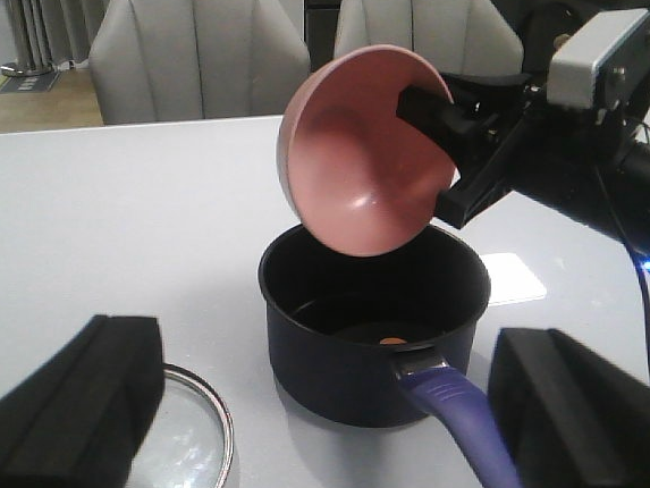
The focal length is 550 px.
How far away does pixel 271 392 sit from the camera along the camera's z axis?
1.402ft

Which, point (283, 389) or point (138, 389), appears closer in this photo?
point (138, 389)

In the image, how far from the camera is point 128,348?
0.090m

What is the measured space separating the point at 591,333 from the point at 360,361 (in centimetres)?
24.2

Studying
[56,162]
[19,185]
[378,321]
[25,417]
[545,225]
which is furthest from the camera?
[56,162]

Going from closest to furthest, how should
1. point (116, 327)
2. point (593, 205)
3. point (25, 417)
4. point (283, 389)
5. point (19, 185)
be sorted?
1. point (25, 417)
2. point (116, 327)
3. point (593, 205)
4. point (283, 389)
5. point (19, 185)

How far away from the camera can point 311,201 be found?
0.368 m

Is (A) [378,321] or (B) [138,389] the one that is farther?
(A) [378,321]

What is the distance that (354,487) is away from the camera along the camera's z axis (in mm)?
363

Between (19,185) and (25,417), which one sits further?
(19,185)

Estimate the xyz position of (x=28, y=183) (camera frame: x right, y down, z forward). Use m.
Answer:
(-0.372, -0.077, 0.705)

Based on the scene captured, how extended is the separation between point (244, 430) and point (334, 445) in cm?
6.4

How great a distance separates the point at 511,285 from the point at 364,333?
163 millimetres

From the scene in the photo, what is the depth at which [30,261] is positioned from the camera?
1.856 ft

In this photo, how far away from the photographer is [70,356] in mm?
88

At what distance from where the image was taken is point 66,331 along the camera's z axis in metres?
0.480

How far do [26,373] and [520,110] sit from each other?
407mm

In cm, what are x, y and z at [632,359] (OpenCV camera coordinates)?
(24.8, 9.3, 45.5)

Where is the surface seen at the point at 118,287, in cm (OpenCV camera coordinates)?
(-19.6, 4.1, 53.3)

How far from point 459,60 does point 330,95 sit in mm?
1157

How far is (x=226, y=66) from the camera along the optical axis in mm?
1332

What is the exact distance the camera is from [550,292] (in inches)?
21.01

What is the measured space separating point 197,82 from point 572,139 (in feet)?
3.887
